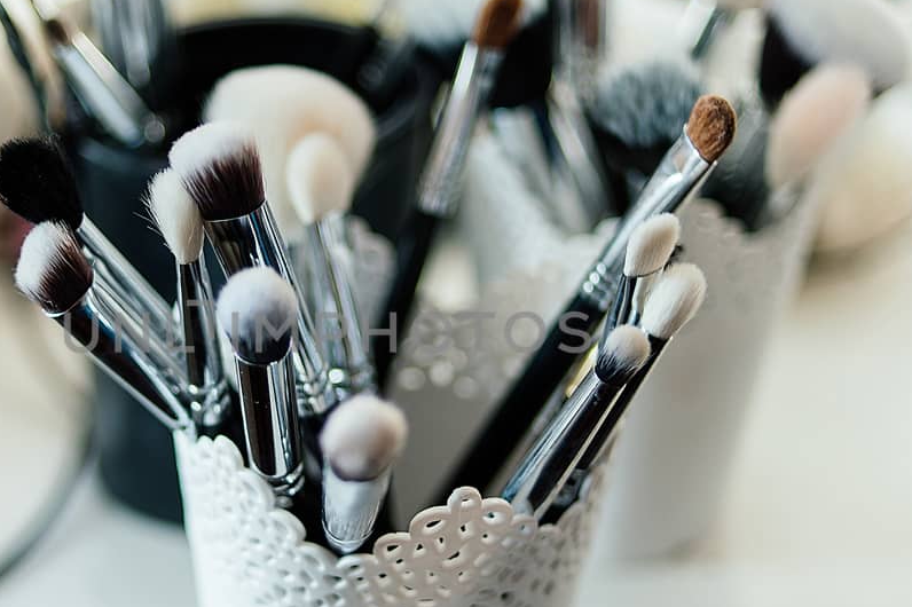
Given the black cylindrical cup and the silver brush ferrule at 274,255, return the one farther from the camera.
The black cylindrical cup.
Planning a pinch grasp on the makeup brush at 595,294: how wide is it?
Approximately 1.0 centimeters.
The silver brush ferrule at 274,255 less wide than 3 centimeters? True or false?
True.
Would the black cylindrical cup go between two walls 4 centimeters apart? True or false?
False.
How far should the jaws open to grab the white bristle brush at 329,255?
Approximately 1.3 centimeters.
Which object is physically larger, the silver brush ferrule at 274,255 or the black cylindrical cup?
The black cylindrical cup.
